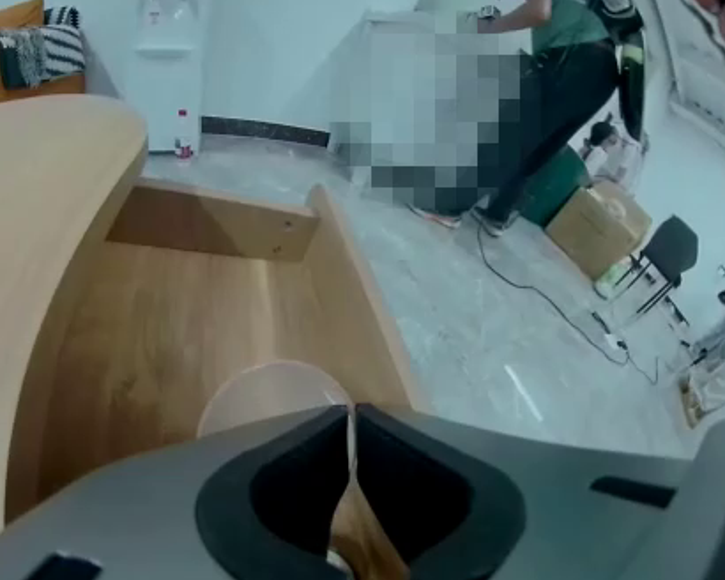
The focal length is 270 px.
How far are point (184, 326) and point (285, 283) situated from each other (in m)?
0.101

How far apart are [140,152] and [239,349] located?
15.6cm

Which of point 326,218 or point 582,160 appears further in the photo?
point 582,160

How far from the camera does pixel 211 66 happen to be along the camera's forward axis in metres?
0.905

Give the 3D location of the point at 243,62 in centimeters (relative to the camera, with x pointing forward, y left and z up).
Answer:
(95.5, 55.9, 108.1)

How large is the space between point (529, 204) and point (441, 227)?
1116 millimetres

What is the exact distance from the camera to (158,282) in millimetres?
190

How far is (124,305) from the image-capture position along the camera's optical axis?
165 millimetres

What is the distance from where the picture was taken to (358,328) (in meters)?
0.180

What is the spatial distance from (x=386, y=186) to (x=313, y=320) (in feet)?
4.090

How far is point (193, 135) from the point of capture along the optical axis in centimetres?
87.1

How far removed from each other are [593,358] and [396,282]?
0.972 metres

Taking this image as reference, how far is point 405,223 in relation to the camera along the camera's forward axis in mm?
1132

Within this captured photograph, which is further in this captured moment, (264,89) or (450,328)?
(264,89)

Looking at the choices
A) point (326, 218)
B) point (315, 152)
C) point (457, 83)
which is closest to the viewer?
point (326, 218)

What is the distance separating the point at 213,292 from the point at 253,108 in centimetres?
139.4

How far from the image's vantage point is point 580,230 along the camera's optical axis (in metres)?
1.589

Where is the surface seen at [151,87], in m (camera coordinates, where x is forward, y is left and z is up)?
(0.665, 0.775, 0.747)

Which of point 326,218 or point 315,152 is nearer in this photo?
point 326,218

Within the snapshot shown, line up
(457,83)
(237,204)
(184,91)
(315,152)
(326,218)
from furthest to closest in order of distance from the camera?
(315,152) > (457,83) > (184,91) > (326,218) > (237,204)

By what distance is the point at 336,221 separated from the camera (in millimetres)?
220

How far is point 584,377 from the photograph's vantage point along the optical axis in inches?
33.45

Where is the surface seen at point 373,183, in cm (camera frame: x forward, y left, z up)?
(131.2, -6.2, 55.2)
